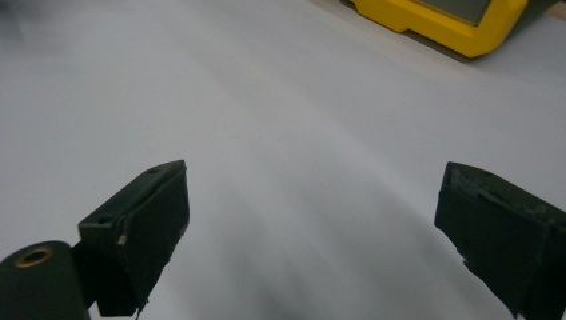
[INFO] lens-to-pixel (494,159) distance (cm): 18
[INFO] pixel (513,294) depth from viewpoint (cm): 7
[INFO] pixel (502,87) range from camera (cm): 22
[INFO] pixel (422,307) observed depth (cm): 13
